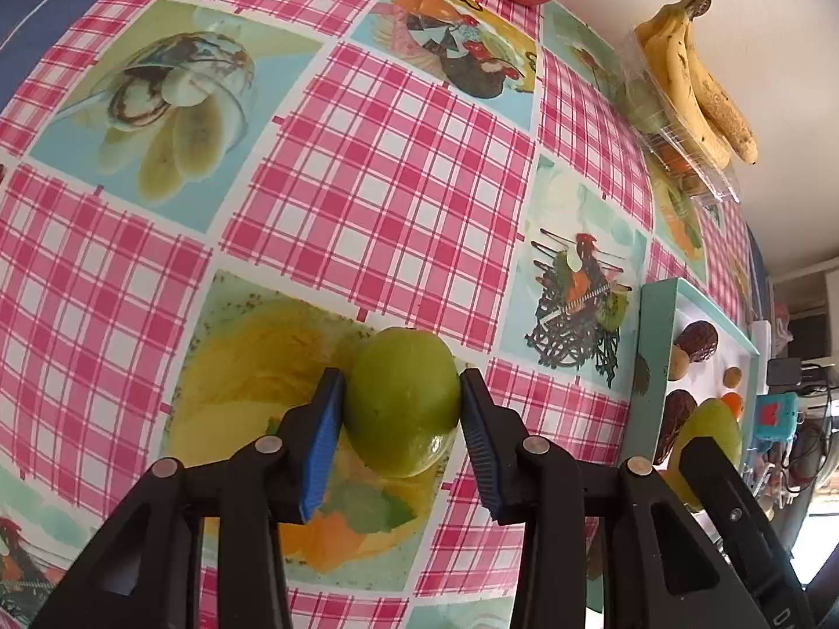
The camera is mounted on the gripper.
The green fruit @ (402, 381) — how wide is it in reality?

About 3.7 cm, judging by the image.

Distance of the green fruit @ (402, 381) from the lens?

The camera is 10.4 cm from the green fruit @ (402, 381).

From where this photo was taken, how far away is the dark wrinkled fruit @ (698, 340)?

That's 18.9 cm.

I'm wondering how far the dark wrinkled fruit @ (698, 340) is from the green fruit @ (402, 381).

I'd say 23.5 cm.

